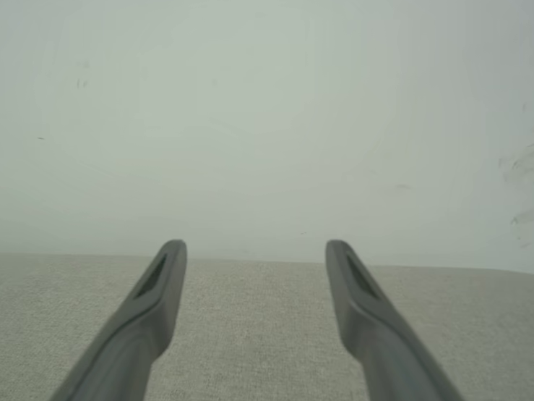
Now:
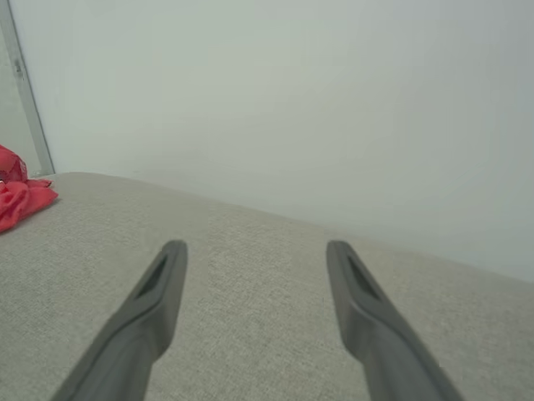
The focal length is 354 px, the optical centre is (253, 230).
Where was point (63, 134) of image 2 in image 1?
out of view
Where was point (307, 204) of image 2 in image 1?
[134, 242]
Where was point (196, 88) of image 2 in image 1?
[14, 161]
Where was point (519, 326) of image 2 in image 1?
[248, 286]
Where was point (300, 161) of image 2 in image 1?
[120, 209]
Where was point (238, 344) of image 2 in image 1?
[60, 342]
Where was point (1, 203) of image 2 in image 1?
out of view
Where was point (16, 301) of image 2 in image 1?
out of view
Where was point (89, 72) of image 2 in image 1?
out of view
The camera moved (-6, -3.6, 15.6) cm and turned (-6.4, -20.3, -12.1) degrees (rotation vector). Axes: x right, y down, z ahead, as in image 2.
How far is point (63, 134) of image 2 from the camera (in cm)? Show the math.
Same point in image 1: out of view, so can't triangulate
Depth ≈ 87.7 cm
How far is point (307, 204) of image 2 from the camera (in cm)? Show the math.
Same point in image 1: (134, 242)
Lens distortion: small
With the camera's turn undone = (134, 242) rotated by (6.4, 20.3, 12.1) degrees = (267, 192)
Disparity in x = 267 − 307 = -40 px
Pixels from centre = 267 − 253 = 14 px
Depth = (focal length × move right − pixels from centre × move ahead) ÷ disparity = (354 × (-6) − 14 × 15.6) ÷ (-40) = (-2124 − 218.4) ÷ (-40) = -2342.4 ÷ (-40) = 58.6 cm
